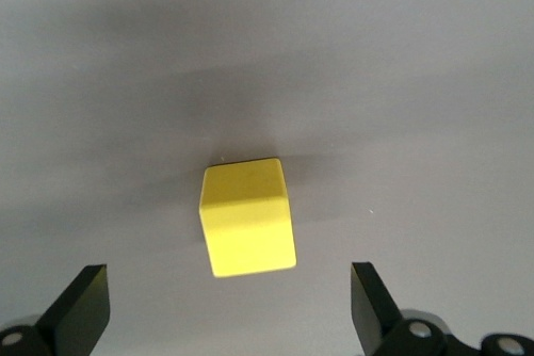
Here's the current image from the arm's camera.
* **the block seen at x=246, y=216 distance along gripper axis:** 68 millimeters
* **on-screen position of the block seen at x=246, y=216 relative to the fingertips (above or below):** above
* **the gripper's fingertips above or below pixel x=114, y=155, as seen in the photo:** below
